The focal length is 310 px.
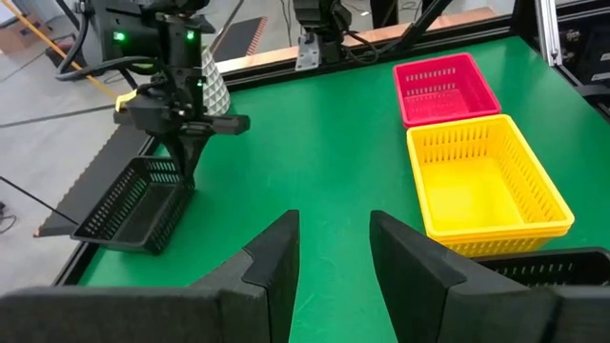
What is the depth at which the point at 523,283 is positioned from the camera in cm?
27.3

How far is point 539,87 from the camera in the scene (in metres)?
0.472

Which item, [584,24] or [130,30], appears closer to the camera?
[130,30]

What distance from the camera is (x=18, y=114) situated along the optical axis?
11.344ft

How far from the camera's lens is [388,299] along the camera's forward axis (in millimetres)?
89

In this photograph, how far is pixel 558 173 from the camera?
1.184ft

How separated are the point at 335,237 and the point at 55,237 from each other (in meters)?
2.234

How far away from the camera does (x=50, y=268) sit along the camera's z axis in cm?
172.0

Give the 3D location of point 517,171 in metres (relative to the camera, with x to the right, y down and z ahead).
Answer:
(0.227, -0.003, 0.333)

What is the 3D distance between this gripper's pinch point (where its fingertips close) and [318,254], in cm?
26.8

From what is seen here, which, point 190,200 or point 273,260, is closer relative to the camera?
point 273,260

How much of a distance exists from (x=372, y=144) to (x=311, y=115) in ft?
0.473

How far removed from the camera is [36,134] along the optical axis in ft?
9.792

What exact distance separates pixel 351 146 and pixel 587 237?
0.298 m

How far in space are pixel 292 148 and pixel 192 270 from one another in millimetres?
241

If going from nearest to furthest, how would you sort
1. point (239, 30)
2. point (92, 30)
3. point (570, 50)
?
point (92, 30) → point (570, 50) → point (239, 30)

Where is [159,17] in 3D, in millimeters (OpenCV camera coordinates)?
(-166, -176, 343)

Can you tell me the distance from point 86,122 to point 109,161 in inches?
39.67

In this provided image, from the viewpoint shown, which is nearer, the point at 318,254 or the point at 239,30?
the point at 318,254

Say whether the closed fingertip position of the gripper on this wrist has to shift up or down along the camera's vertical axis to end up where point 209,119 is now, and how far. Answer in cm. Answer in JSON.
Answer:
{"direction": "up", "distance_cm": 9.1}

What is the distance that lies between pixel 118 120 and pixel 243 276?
42.4 centimetres

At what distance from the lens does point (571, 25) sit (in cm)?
57.6

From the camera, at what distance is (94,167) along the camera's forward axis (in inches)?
88.51

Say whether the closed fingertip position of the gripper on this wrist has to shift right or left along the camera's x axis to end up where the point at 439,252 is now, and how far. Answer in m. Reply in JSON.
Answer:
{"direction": "right", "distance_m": 0.021}

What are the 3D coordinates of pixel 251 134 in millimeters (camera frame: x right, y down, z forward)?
(-105, -74, 574)

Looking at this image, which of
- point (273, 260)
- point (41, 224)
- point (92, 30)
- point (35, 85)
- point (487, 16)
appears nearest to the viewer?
point (273, 260)

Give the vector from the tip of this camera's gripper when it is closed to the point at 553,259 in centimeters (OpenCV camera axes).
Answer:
(19.4, 5.2, 14.4)
